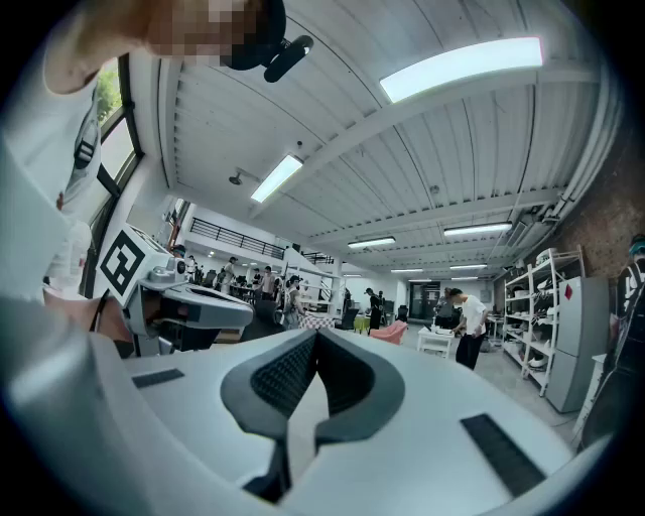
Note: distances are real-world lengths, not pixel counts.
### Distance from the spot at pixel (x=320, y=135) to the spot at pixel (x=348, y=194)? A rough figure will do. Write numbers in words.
one hundred nine centimetres

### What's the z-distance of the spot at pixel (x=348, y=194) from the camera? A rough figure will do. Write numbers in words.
two hundred thirty-seven centimetres

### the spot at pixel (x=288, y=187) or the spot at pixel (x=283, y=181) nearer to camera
the spot at pixel (x=283, y=181)

